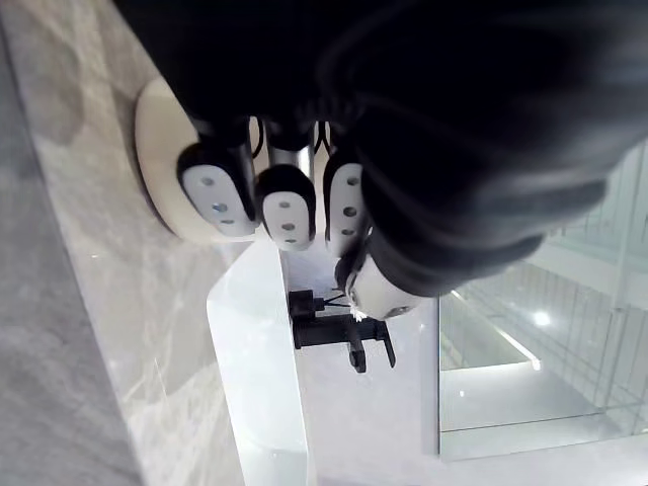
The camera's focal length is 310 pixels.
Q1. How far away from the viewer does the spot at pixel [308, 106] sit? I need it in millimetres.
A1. 70 mm.

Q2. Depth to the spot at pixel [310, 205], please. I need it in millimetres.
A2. 109 mm.

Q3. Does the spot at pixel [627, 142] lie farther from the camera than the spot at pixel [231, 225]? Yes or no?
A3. No.

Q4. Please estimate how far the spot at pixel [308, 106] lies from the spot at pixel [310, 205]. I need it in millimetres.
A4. 42 mm.

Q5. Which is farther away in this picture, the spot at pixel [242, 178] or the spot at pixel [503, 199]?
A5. The spot at pixel [242, 178].

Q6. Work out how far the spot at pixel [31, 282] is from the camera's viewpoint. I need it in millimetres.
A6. 94 mm.

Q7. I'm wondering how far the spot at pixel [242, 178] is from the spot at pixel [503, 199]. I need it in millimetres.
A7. 73 mm.

